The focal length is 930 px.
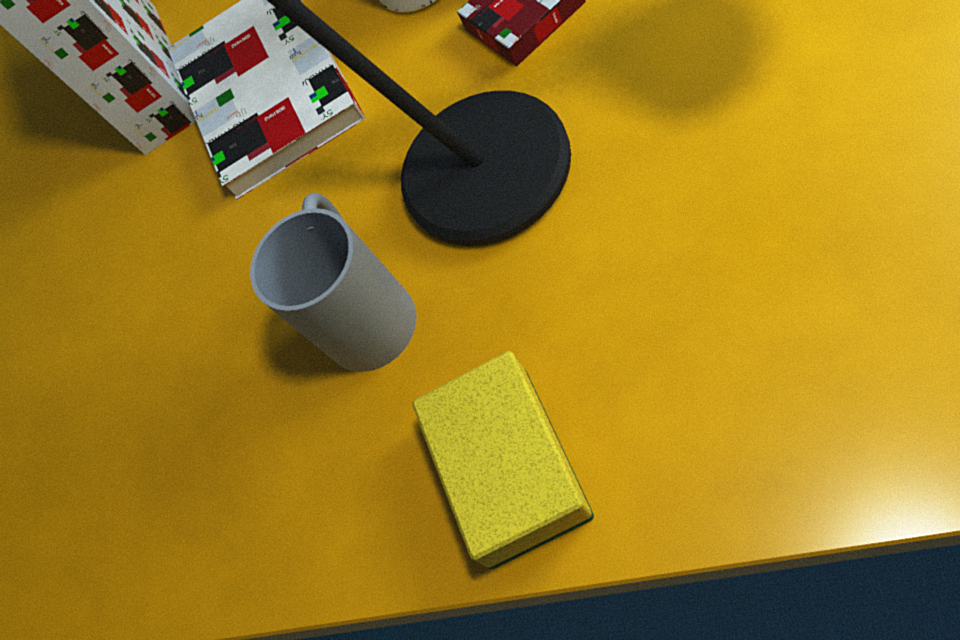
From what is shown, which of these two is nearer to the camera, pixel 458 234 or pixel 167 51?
pixel 458 234

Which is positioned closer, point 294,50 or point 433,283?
point 433,283

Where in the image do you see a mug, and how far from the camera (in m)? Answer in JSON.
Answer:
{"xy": [352, 307], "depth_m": 0.584}

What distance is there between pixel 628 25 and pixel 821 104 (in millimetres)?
162

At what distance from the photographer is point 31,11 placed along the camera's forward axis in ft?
2.226

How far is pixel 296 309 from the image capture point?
1.853 ft

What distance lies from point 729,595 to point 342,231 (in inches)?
39.45

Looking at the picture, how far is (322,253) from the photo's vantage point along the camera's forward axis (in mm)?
637

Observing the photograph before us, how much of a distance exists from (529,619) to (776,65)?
1.034 meters

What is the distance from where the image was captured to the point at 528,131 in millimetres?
672

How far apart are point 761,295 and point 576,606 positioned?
3.169 ft

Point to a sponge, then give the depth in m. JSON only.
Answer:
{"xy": [500, 462], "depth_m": 0.554}

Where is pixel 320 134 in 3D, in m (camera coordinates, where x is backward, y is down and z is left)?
(-0.749, -0.149, 0.128)

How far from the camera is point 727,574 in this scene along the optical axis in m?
0.539

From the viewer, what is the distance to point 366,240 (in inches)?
27.61

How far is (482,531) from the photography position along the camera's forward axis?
0.540 meters

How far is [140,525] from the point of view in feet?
2.166

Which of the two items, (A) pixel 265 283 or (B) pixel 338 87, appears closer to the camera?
(A) pixel 265 283

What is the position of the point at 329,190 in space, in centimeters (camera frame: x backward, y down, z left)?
(-73.4, -10.2, 11.9)
